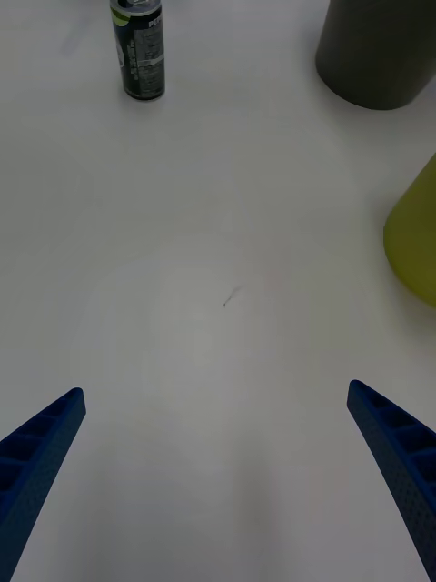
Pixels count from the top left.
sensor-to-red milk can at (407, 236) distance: not visible
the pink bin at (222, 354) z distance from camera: not in view
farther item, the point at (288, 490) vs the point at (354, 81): the point at (354, 81)
